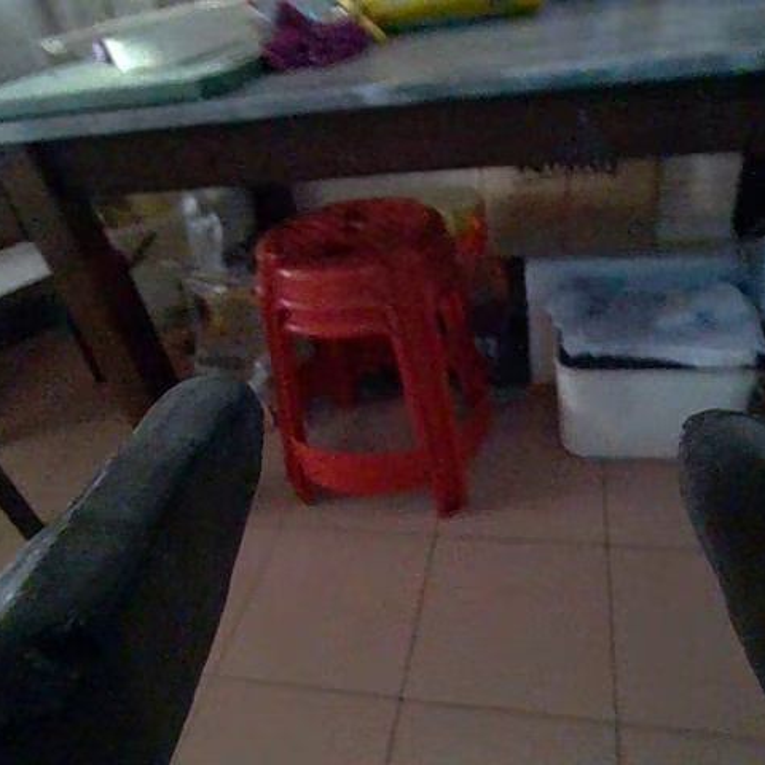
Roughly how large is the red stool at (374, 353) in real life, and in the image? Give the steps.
Physical span ≈ 47.2 cm
Edges: (350, 203), (396, 489)
Apparent span = √((396 − 350)² + (489 − 203)²) = 290 px
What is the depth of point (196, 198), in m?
1.278
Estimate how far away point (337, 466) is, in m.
1.056
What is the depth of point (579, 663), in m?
0.889
